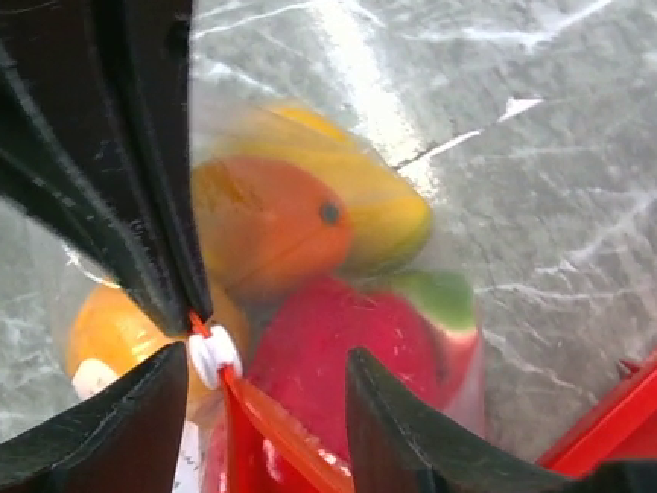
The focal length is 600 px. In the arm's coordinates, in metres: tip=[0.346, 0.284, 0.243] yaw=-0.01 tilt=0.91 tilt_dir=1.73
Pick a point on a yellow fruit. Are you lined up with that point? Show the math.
Yellow fruit: at (111, 333)
Spot straight below the gripper: (298, 344)
Gap right in the image: about -0.056 m
Gap up in the image: about 0.004 m
Image right, in the arm's axes = (cos(yaw), sin(yaw)) = (cos(-0.01), sin(-0.01)) = (1.000, -0.010)
Image up, in the arm's axes = (-sin(yaw), cos(yaw)) = (0.010, 1.000)
Move = gap right * image right + gap up * image up = -0.056 * (1.000, -0.010) + 0.004 * (0.010, 1.000) = (-0.056, 0.005) m
Target = tip + move = (0.346, 0.284) + (-0.056, 0.005) = (0.290, 0.289) m
Length of the move = sqrt((-0.056)^2 + 0.005^2) = 0.056 m
Lined up (within 0.02 m)? 0.056 >= 0.02, so no
